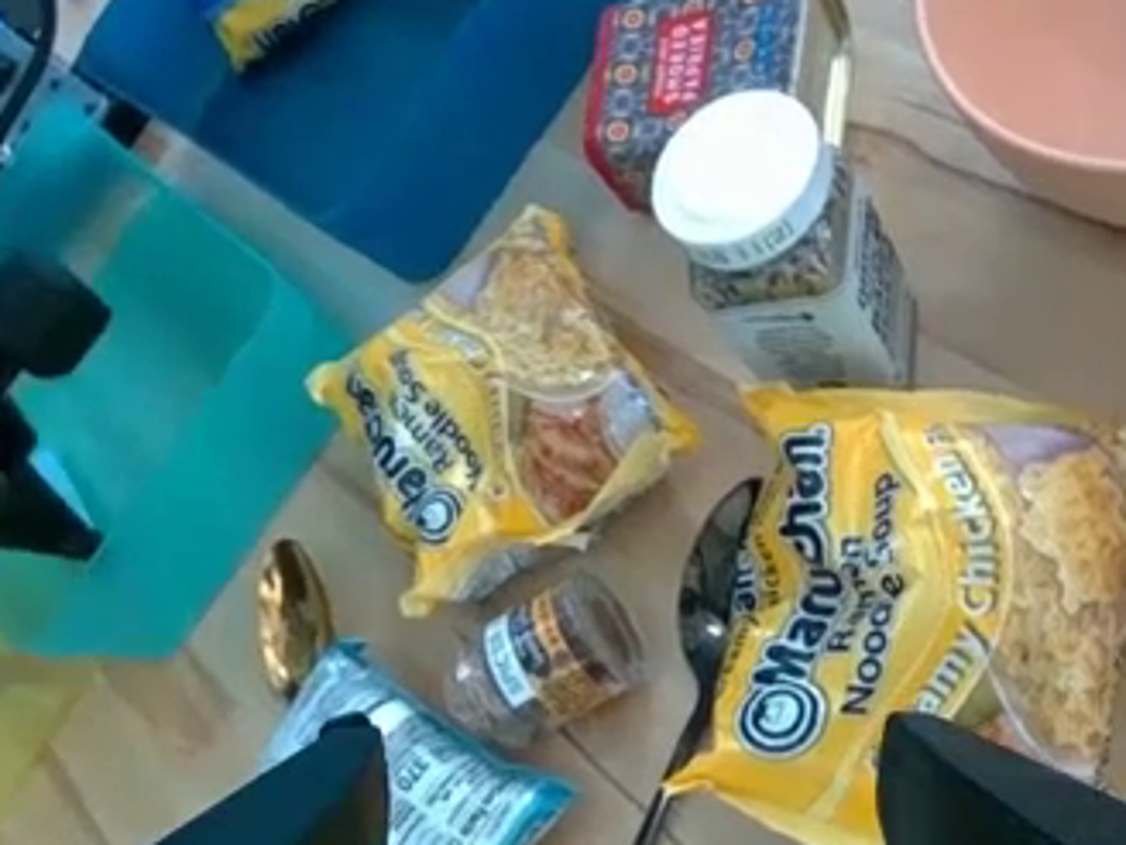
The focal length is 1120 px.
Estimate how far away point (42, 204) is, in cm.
60.7
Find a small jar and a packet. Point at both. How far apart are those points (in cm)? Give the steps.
Small jar: at (760, 200), depth ~ 27.3 cm
Packet: at (952, 527), depth ~ 27.6 cm
Gap in the image plane ~ 9.3 cm
Depth gap = 27.6 - 27.3 = 0.3 cm
Total distance = sqrt(gap in the image plane**2 + depth gap**2) = sqrt(9.3**2 + 0.3**2) = 9.3 cm
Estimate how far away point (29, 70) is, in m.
0.57
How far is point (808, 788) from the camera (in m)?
0.28
